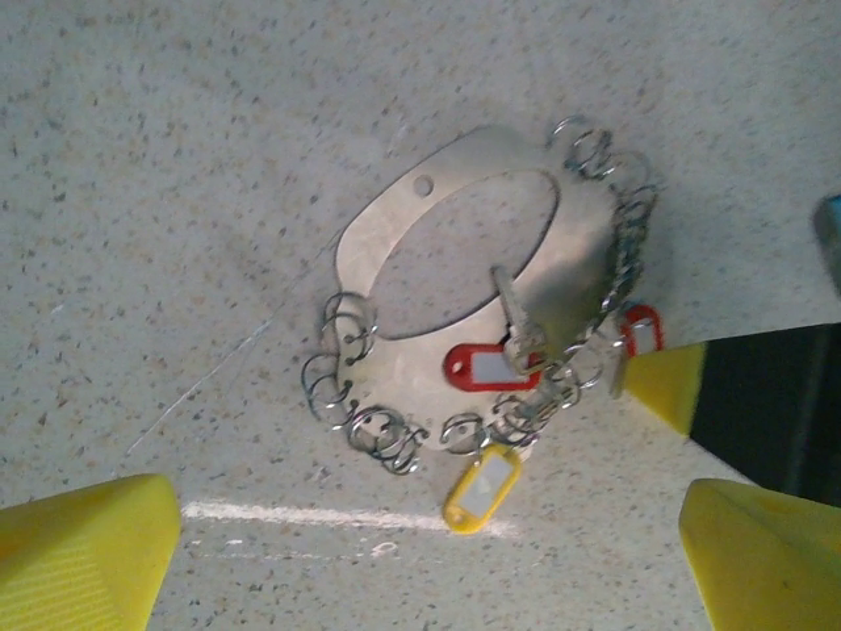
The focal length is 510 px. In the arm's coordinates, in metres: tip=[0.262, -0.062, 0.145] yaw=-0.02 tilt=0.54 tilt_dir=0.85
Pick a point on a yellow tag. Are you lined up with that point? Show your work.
Yellow tag: at (486, 483)
Going straight down, the gripper lands at: (315, 373)
Offset right in the image ≈ 0.081 m
Offset up in the image ≈ -0.059 m
Image right, in the arm's axes = (cos(yaw), sin(yaw)) = (cos(-0.02), sin(-0.02)) = (1.000, -0.020)
Image up, in the arm's axes = (-sin(yaw), cos(yaw)) = (0.020, 1.000)
Move = offset right × image right + offset up × image up = 0.081 × (1.000, -0.020) + (-0.059) × (0.020, 1.000) = (0.080, -0.061) m
New position = tip + move = (0.262, -0.062) + (0.080, -0.061) = (0.342, -0.123) m
Length of the move = √(0.080² + (-0.061)²) = 0.101 m
Lined up (within 0.02 m)? 0.101 ≥ 0.02, so no
